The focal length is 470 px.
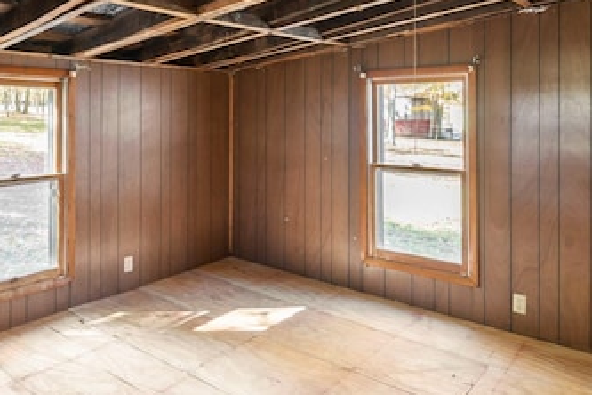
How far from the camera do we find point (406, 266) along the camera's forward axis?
398 centimetres

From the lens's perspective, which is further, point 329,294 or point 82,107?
point 329,294

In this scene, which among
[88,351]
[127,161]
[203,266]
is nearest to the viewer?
[88,351]

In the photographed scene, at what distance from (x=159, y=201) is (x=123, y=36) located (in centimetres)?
182

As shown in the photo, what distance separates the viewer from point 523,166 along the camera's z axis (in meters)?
3.46

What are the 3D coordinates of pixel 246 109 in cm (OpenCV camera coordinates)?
(-53, -91, 472)

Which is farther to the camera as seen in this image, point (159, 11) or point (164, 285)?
point (164, 285)

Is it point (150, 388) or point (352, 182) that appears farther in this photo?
point (352, 182)

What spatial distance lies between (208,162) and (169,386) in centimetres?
245

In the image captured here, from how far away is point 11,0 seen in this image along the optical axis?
2.28m

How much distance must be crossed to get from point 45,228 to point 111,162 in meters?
0.73

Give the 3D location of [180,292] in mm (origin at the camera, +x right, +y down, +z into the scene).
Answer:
(-1015, 796, 4040)

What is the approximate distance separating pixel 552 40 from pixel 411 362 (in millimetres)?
2231

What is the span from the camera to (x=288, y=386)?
2.79m

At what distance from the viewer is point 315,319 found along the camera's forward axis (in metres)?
3.67

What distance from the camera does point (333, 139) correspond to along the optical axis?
4.19 m

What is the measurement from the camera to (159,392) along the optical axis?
2.62 m

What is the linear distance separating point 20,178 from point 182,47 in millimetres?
1526

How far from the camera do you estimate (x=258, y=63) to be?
4452 millimetres

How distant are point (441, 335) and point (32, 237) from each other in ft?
9.80

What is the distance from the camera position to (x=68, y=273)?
3.52 metres

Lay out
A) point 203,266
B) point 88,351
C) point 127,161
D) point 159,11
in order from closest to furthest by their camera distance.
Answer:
point 159,11
point 88,351
point 127,161
point 203,266

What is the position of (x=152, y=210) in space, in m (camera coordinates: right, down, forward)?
(-1.33, 0.11, 4.16)
